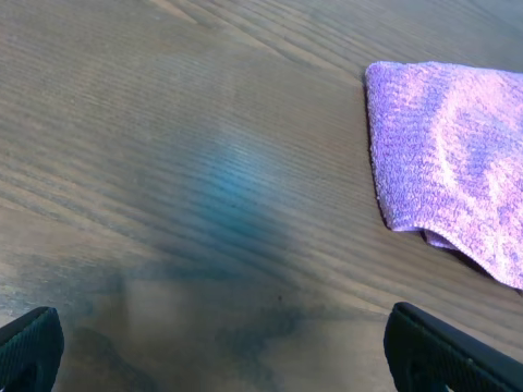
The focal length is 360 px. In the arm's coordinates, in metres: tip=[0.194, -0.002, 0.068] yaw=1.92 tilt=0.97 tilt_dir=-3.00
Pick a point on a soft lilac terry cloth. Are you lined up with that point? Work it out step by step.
Soft lilac terry cloth: at (470, 185)
Spot straight below the gripper: (163, 347)
Gap right in the picture ≈ 0.199 m
Gap up in the picture ≈ 0.106 m
Picture right, in the arm's axes = (cos(yaw), sin(yaw)) = (cos(1.92), sin(1.92)) = (-0.342, 0.940)
Picture up, in the arm's axes = (-sin(yaw), cos(yaw)) = (-0.940, -0.342)
Move = gap right × picture right + gap up × picture up = 0.199 × (-0.342, 0.940) + 0.106 × (-0.940, -0.342) = (-0.168, 0.151) m
Target = tip + move = (0.194, -0.002) + (-0.168, 0.151) = (0.026, 0.149) m
Length of the move = √((-0.168)² + 0.151²) = 0.226 m
Lined up (within 0.02 m)? 0.226 ≥ 0.02, so no
